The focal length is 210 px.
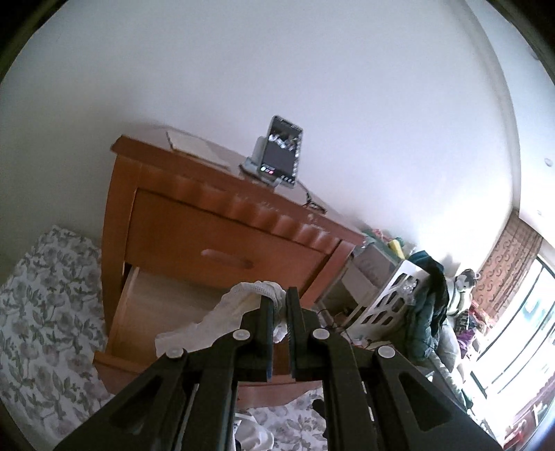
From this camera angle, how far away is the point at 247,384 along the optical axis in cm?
25.7

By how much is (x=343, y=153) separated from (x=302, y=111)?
224 mm

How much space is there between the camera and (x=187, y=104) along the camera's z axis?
51.2cm

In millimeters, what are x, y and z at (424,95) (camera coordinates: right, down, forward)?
(718, -692, 670)

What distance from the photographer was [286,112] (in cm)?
60.8

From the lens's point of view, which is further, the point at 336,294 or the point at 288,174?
the point at 336,294

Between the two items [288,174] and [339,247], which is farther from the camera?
[339,247]

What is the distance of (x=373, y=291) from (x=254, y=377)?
2.879 feet

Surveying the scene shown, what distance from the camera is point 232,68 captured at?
490mm

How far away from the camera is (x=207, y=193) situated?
0.982ft

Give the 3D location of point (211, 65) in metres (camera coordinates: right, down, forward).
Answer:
(-0.199, -0.527, 0.466)

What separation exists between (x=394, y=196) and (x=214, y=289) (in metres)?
0.884

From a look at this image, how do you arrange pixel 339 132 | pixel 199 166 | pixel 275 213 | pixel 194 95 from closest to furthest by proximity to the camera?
pixel 199 166, pixel 275 213, pixel 194 95, pixel 339 132

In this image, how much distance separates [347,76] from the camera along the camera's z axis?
0.578 meters

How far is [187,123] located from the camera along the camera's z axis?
1.782 ft

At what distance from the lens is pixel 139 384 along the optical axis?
0.047 metres

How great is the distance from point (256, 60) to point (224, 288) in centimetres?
66.4

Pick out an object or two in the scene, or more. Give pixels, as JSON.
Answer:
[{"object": "stand", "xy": [252, 166]}]
